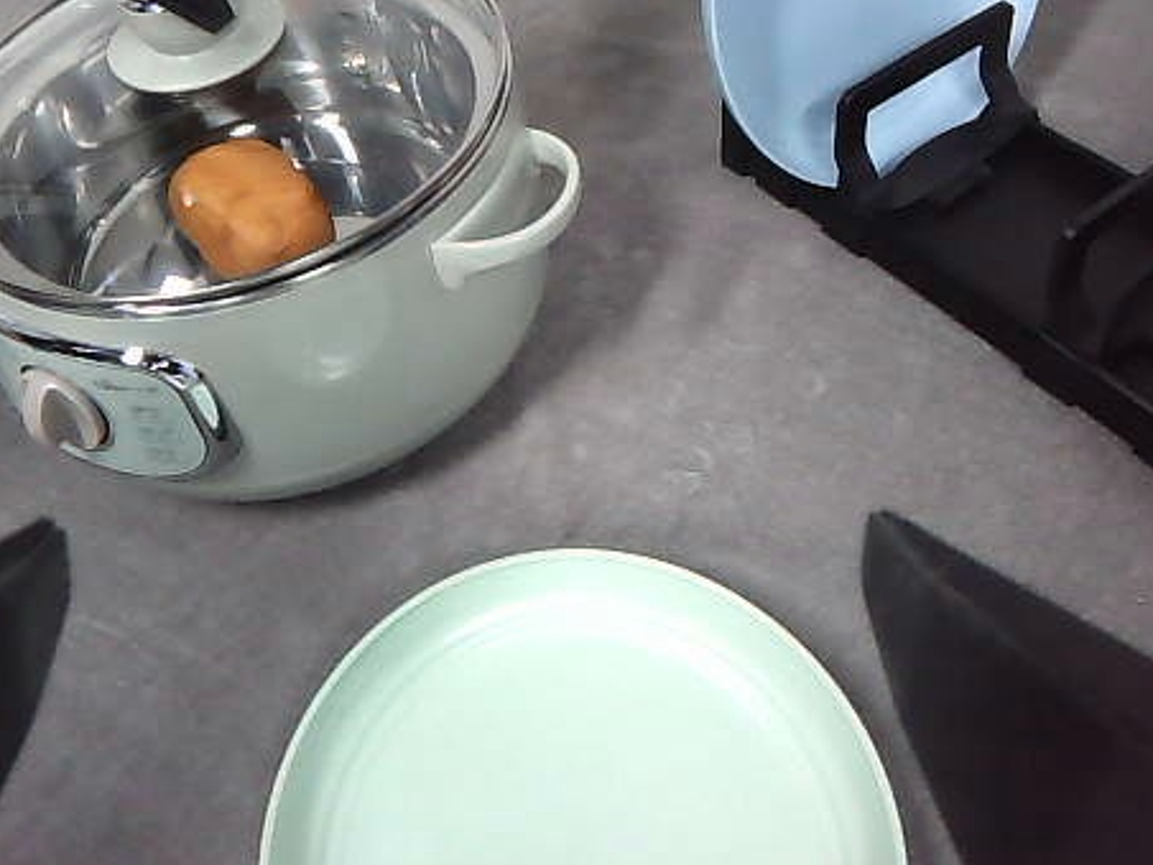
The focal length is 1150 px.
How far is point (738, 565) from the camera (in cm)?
44.5
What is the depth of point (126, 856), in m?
0.40
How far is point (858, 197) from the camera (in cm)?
53.2
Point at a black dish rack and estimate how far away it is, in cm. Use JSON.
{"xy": [1116, 287], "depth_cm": 48.9}
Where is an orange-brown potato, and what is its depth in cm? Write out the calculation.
Location: (253, 215)
Edges: (185, 231), (307, 178)
Apparent size = √((307 - 185)² + (231 - 178)²) = 133 px
Real size ≈ 5.9 cm
Distance from the camera = focal length · real size / apparent size = 1150 · 5.9 / 133 = 51.0 cm
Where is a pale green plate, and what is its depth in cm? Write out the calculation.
Location: (572, 720)
Edges: (302, 720), (858, 720)
Apparent size = 858 - 302 = 556 px
Real size ≈ 18.5 cm
Distance from the camera = focal length · real size / apparent size = 1150 · 18.5 / 556 = 38.3 cm
